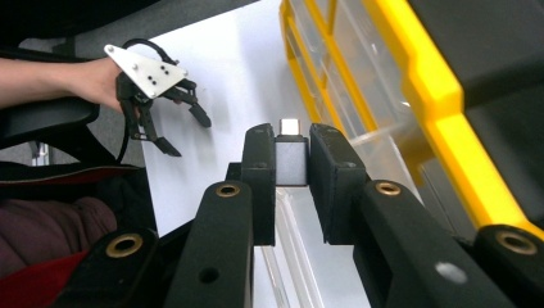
ok so point (257, 290) and point (180, 148), which one is further away from the camera in this shot
Tell me briefly. Point (180, 148), I'd say.
Please report the distance between the lens and point (67, 186). Answer in a sentence. It's roughly 511 millimeters from the lens.
Say the depth of point (51, 16). Tell me briefly. 1301 millimeters, roughly.
Let me know the depth of point (90, 220). Answer in a sentence. The depth is 471 millimeters.
How far from the camera would you say point (257, 34) is? Answer in a sentence. The depth is 525 millimeters.
Compute the depth of point (218, 190) in camera coordinates. Answer in a sentence. It's 72 millimeters away.
